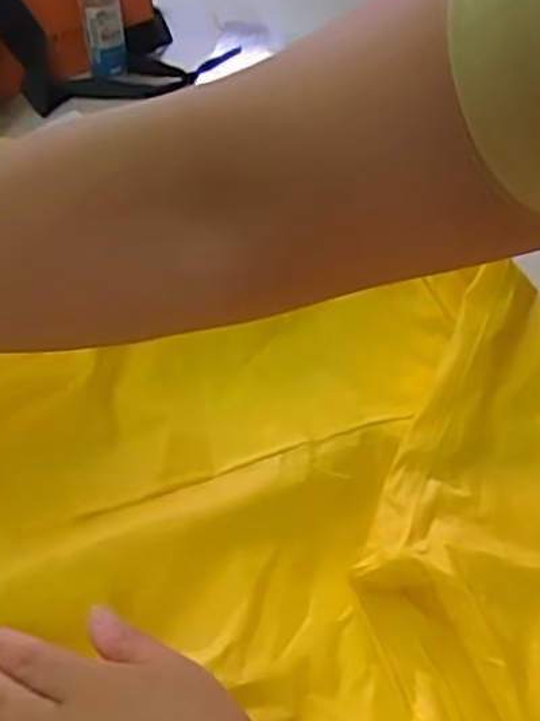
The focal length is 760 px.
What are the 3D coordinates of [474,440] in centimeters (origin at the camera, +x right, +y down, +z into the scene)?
(12.4, 4.9, 46.7)

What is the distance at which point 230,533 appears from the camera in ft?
1.344

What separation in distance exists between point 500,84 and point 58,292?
174 mm

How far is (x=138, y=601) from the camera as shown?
1.242ft

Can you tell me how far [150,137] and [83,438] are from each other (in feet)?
0.727

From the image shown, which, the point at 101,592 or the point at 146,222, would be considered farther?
the point at 101,592

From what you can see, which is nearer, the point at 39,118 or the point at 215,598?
the point at 215,598

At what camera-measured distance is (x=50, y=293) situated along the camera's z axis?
0.969ft

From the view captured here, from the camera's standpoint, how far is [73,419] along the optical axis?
443mm

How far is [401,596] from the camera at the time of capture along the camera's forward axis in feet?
1.326

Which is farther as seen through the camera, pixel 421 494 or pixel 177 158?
pixel 421 494

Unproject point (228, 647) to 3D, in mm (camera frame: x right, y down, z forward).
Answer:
(-20, 142, 370)

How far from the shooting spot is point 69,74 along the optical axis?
810 mm

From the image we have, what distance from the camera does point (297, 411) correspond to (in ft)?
1.610

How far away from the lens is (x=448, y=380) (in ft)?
1.578

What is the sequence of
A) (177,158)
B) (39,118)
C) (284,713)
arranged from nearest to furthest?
(177,158), (284,713), (39,118)

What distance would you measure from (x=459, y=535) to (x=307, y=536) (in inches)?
3.28

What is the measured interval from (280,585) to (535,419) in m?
0.204

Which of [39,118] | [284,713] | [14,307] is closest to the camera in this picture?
[14,307]

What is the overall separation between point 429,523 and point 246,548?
0.104 meters

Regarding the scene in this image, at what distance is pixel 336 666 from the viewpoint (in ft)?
1.231

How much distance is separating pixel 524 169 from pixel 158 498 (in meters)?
0.277

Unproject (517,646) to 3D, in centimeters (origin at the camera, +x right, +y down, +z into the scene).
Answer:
(12.3, 14.2, 38.0)
